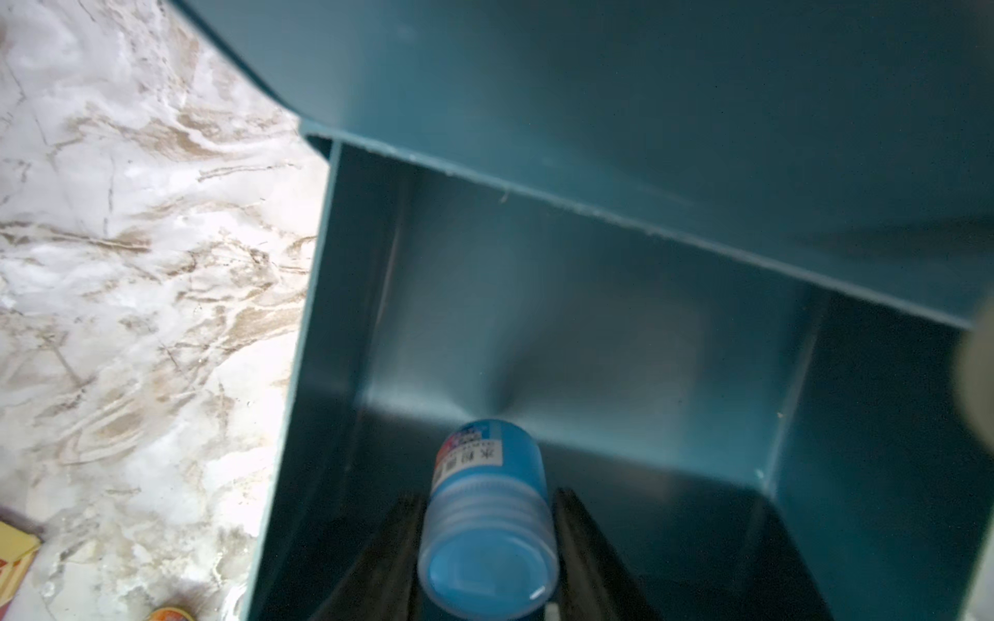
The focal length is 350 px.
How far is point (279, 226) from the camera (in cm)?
20.5
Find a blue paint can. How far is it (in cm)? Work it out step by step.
Location: (488, 559)
Opposite edges: (424, 520), (552, 520)
Apparent size = 552 - 424 = 128 px
Real size ~ 2.9 cm
Distance from the camera = focal length * real size / apparent size = 350 * 2.9 / 128 = 7.9 cm
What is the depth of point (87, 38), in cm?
19.3
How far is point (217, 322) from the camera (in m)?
0.204
